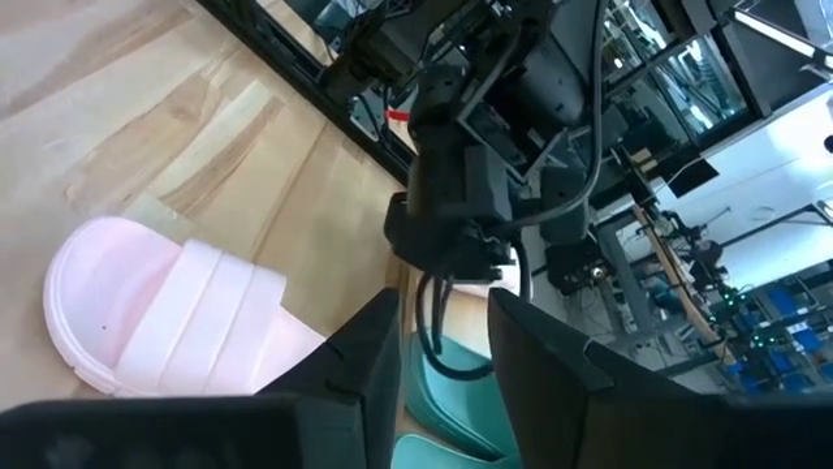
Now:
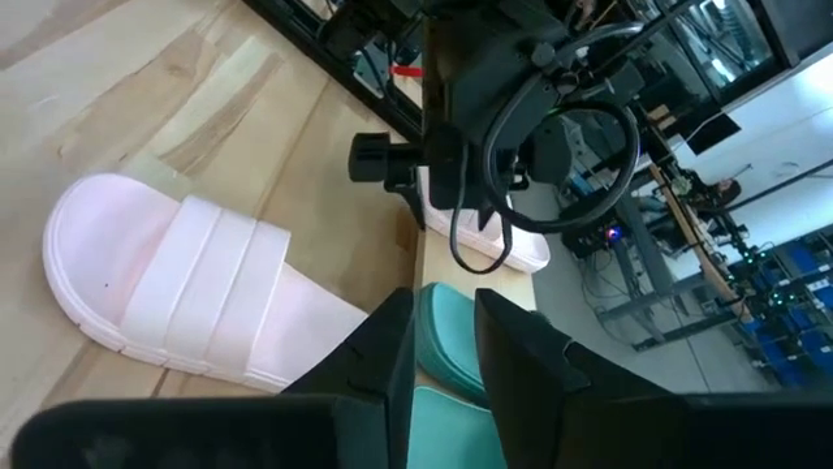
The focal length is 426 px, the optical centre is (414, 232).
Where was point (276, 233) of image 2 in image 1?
[273, 278]
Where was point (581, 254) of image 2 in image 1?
[566, 291]
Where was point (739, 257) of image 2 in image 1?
[720, 299]
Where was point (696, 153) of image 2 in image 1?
[678, 195]
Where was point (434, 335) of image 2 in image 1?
[423, 383]
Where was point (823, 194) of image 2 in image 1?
[797, 239]
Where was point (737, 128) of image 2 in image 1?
[715, 173]
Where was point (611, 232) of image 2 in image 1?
[596, 270]
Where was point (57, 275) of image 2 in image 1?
[57, 317]
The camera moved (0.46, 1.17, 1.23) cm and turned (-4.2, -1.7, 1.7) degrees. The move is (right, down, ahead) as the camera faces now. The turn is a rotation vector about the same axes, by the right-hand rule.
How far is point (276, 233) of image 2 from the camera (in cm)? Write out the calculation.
Same point in image 1: (273, 278)
Lens distortion: small
Corrected for the turn = (273, 278) rotated by (4.2, 1.7, -1.7) degrees = (289, 250)
Shift in y = 250 − 233 = 17 px
Pixels from centre = 250 − 232 = 18 px
Depth = (focal length × move down − pixels from centre × move ahead) ÷ shift = (426 × 1.17 − 18 × 1.23) ÷ 17 = (498.42 − 22.14) ÷ 17 = 476.28 ÷ 17 = 28.0 cm
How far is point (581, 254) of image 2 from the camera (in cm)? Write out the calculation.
Same point in image 1: (566, 291)
Lens distortion: small
Corrected for the turn = (566, 291) rotated by (4.2, 1.7, -1.7) degrees = (581, 255)
Shift in y = 255 − 254 = 1 px, too small to triangulate
Estimated depth ≈ 348.1 cm
